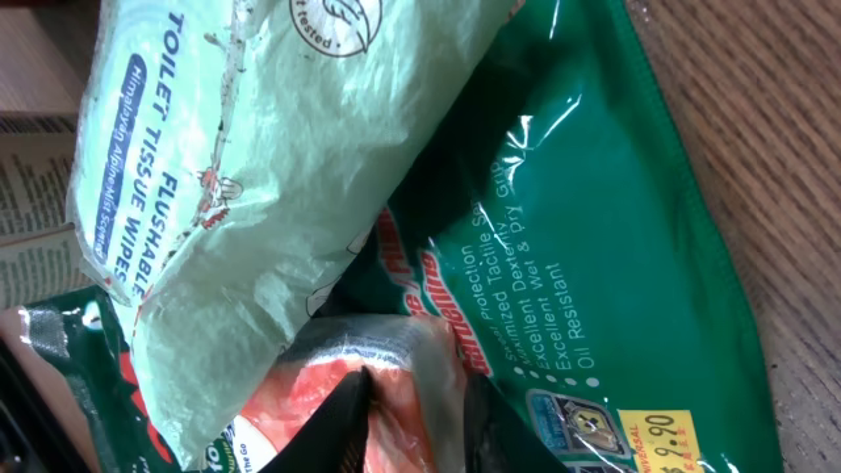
Which side of the green pouch located at x=547, y=242 would you tap to send it toward the middle of the picture, right or left?
right
To approach the barcode located at x=24, y=124 from the side away from the green pouch located at x=547, y=242, do I come in from the right or left, in the camera view?
left
Which half of the photo would you search to find the barcode located at x=24, y=124, left or right?
left
If the image is covered over from the top downward, is the barcode located at x=24, y=124 hidden before the green pouch located at x=547, y=242?
yes
